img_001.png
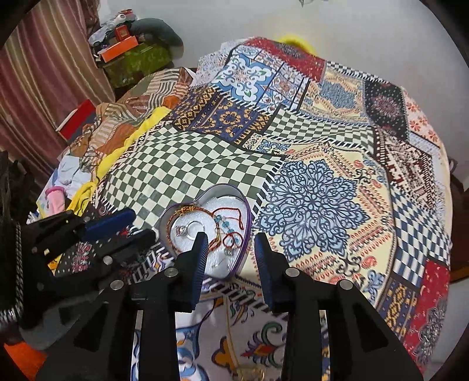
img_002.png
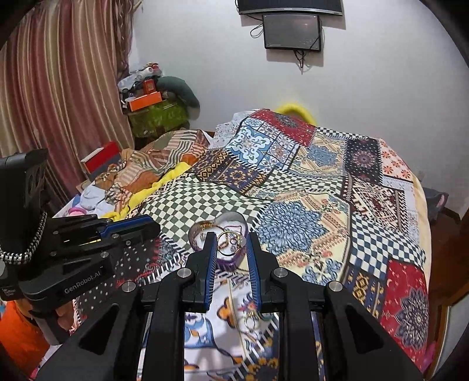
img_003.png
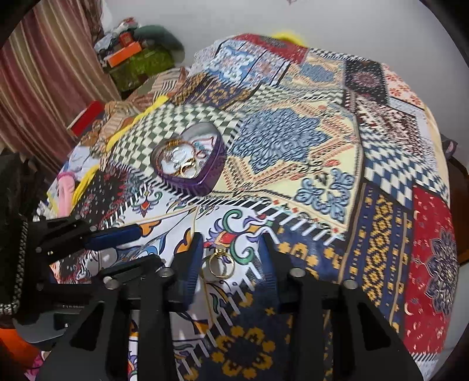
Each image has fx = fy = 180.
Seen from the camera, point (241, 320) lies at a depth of 103 millimeters.
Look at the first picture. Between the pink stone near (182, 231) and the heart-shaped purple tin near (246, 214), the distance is 71 millimeters.
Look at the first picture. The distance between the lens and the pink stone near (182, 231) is 190 millimeters.
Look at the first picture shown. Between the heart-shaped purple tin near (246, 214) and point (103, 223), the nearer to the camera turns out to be point (103, 223).
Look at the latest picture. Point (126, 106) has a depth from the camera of 755 millimeters.
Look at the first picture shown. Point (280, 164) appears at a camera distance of 239 millimeters.
